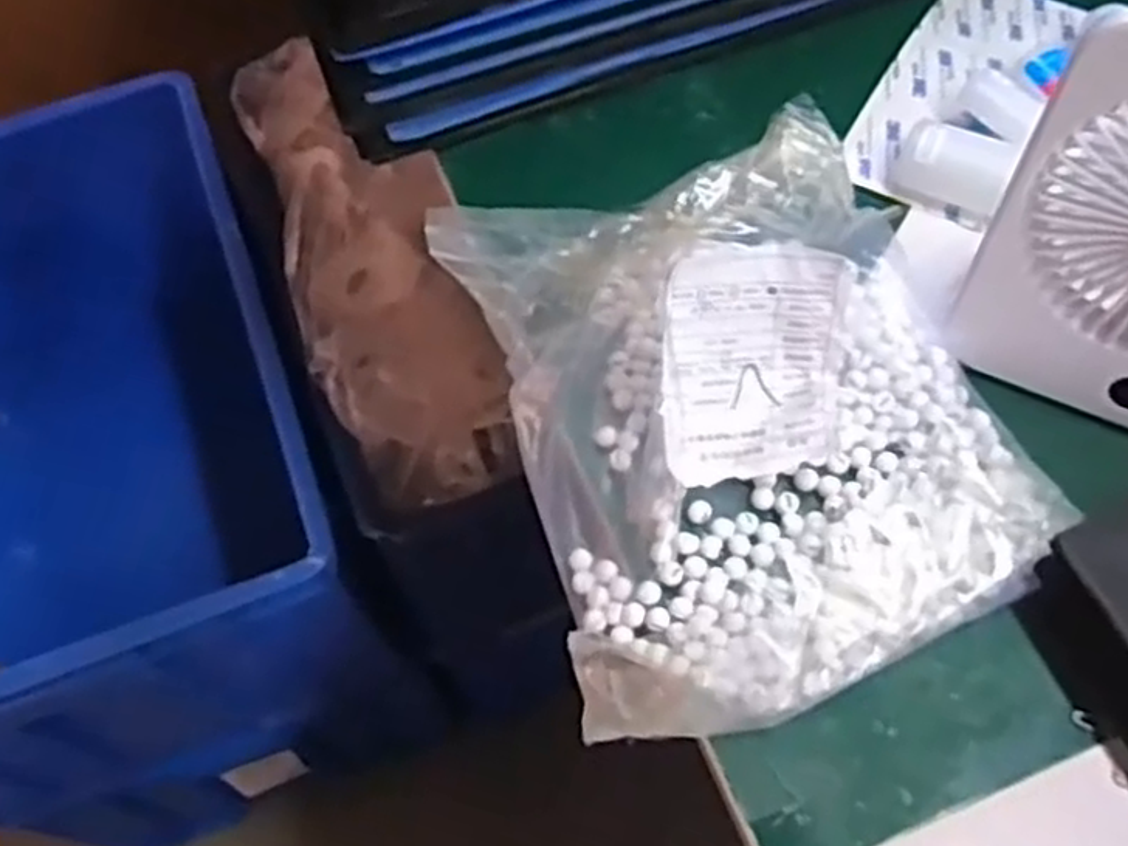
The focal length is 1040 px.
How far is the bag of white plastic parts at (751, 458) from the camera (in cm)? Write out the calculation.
Endpoints: (685, 174), (846, 689)
Actual size ≈ 21.8 cm
Apparent size = √((846 − 685)² + (689 − 174)²) = 540 px
Distance from the camera = focal length × actual size / apparent size = 1040 × 21.8 / 540 = 42.0 cm
